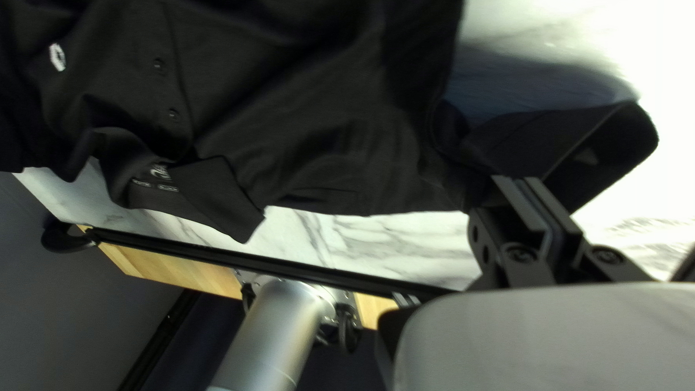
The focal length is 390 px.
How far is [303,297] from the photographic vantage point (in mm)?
510

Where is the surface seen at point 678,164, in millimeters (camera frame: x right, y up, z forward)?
(207, 26, 246)

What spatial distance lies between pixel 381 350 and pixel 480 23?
0.649ft

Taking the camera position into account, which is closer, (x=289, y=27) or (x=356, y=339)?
(x=289, y=27)

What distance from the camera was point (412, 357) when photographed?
6.8cm

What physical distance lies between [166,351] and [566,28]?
0.933 metres

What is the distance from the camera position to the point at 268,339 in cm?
46.8

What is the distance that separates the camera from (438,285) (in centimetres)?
43.0

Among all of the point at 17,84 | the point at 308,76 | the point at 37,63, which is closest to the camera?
the point at 308,76

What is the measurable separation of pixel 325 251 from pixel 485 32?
0.293 m

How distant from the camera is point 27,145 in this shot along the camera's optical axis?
0.409 m

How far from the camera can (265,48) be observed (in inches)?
10.72

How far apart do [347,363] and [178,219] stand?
456 mm

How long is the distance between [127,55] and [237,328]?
2.318 feet

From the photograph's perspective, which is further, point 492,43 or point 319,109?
point 319,109

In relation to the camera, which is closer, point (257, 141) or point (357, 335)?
point (257, 141)

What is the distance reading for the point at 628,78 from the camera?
0.218 metres

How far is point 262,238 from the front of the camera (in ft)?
1.546

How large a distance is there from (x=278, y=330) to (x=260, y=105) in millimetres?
286

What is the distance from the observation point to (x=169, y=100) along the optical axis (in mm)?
337

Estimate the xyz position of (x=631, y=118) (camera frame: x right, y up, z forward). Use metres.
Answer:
(0.155, 0.047, 0.214)

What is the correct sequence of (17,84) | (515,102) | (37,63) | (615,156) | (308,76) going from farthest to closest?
(17,84) > (37,63) > (308,76) > (515,102) > (615,156)

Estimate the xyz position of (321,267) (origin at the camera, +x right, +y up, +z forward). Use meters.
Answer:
(-0.034, -0.076, 0.480)
